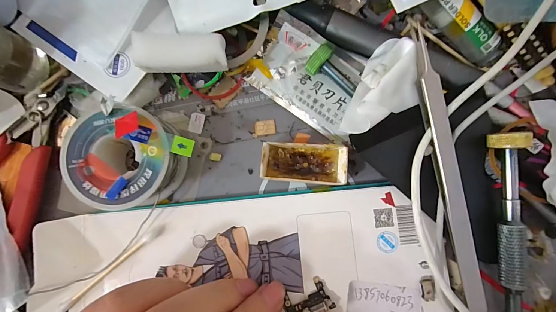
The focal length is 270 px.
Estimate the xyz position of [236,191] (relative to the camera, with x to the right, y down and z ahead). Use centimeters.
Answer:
(-2.6, 2.2, 16.7)

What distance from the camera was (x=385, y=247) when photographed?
0.150m

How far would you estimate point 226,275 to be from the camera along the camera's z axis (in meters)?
0.153

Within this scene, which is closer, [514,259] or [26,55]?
[514,259]

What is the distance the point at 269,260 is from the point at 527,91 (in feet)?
0.599

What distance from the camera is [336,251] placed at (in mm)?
152

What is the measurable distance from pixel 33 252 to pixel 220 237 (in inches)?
4.38

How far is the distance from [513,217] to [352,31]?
0.432 feet

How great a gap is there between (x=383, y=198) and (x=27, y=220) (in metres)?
0.208

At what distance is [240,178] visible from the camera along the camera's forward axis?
168mm

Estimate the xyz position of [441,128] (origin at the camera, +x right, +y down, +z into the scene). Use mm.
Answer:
(83, -14, 137)

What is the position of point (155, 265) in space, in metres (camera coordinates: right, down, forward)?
(-0.070, 0.062, 0.154)

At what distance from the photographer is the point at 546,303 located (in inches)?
5.92

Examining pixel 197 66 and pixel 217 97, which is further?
pixel 217 97

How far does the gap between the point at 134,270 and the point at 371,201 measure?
5.53 inches

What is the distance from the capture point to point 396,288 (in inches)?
5.85

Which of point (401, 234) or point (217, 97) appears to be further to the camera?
point (217, 97)

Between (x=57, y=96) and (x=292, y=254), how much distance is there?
17.5cm

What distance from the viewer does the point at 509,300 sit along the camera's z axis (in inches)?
5.72

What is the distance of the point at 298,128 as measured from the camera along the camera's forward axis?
0.558 feet

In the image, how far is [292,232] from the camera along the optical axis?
6.07 inches
